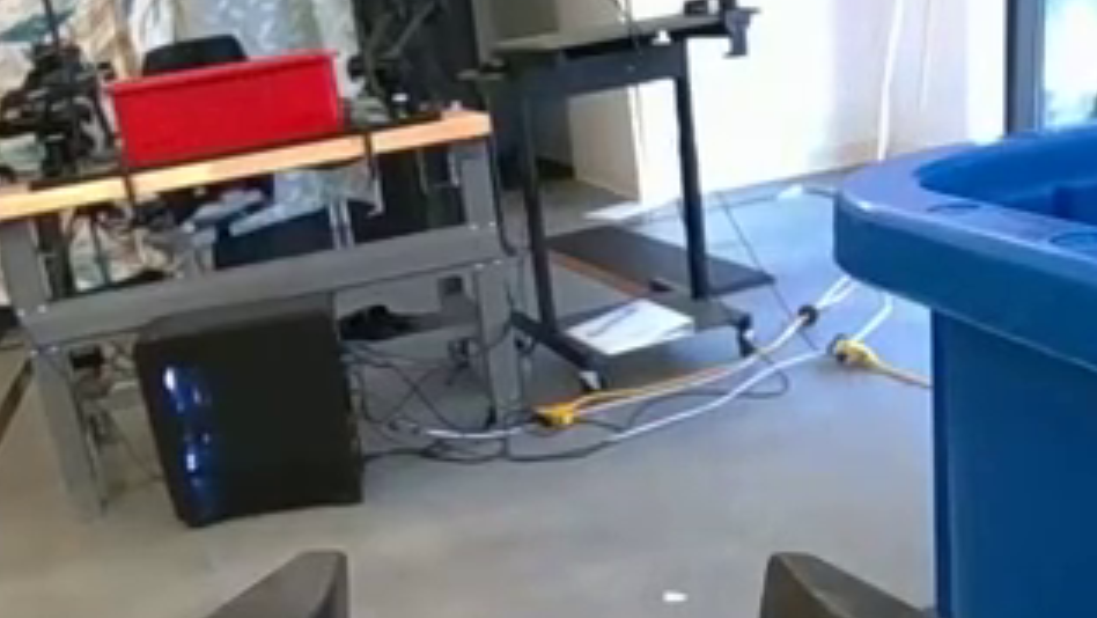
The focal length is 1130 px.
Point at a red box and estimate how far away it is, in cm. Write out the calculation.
Pixel: (227, 109)
Opposite edges: (118, 127), (337, 91)
Span in pixels = √((337 - 118)² + (127 - 91)²) = 222 px
Actual span ≈ 53.0 cm
Depth = focal length · actual span / span in pixels = 1130 · 53.0 / 222 = 269.8 cm
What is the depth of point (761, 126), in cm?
510.4
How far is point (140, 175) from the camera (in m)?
2.638
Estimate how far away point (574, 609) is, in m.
2.130
